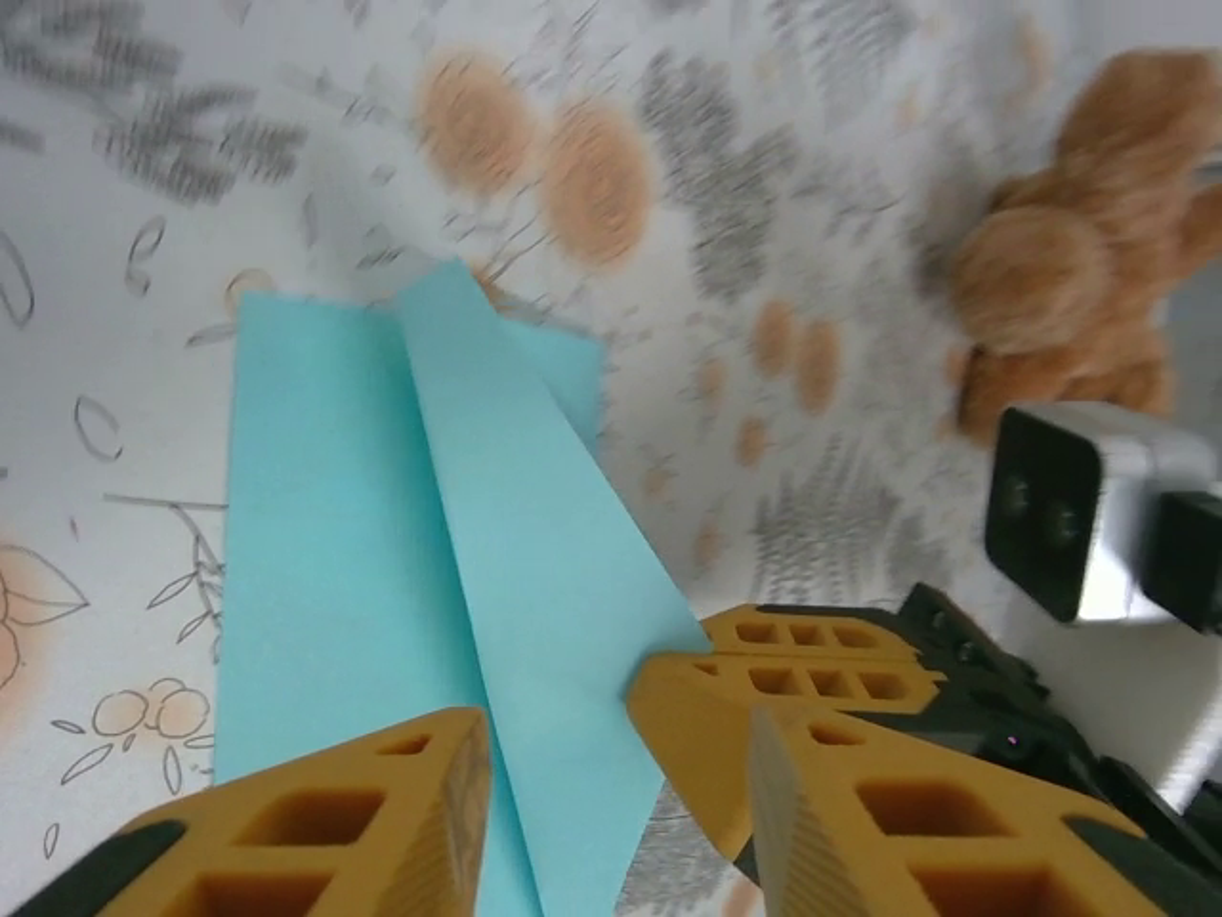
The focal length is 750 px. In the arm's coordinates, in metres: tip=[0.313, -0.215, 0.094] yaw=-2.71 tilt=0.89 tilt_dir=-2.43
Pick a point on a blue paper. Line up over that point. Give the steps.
Blue paper: pixel (569, 593)
Spot straight below the gripper: (287, 578)
Gap right in the picture ≈ 0.045 m
Gap up in the picture ≈ -0.008 m
Picture right, in the arm's axes = (cos(yaw), sin(yaw)) = (cos(-2.71), sin(-2.71)) = (-0.908, -0.418)
Picture up, in the arm's axes = (-sin(yaw), cos(yaw)) = (0.418, -0.908)
Move = gap right · picture right + gap up · picture up = 0.045 · (-0.908, -0.418) + (-0.008) · (0.418, -0.908) = (-0.044, -0.012) m
Target = tip + move = (0.313, -0.215) + (-0.044, -0.012) = (0.269, -0.227) m
Distance to move = √((-0.044)² + (-0.012)²) = 0.046 m
Lined up before moving (within 0.02 m)? 0.046 ≥ 0.02, so no
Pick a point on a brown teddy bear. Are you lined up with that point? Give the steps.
Brown teddy bear: pixel (1083, 243)
Spot straight below the gripper: (287, 578)
Gap right in the picture ≈ 0.335 m
Gap up in the picture ≈ 0.068 m
Picture right, in the arm's axes = (cos(yaw), sin(yaw)) = (cos(-2.71), sin(-2.71)) = (-0.908, -0.418)
Picture up, in the arm's axes = (-sin(yaw), cos(yaw)) = (0.418, -0.908)
Move = gap right · picture right + gap up · picture up = 0.335 · (-0.908, -0.418) + 0.068 · (0.418, -0.908) = (-0.276, -0.202) m
Target = tip + move = (0.313, -0.215) + (-0.276, -0.202) = (0.037, -0.417) m
Distance to move = √((-0.276)² + (-0.202)²) = 0.342 m
Lined up (within 0.02 m)? 0.342 ≥ 0.02, so no
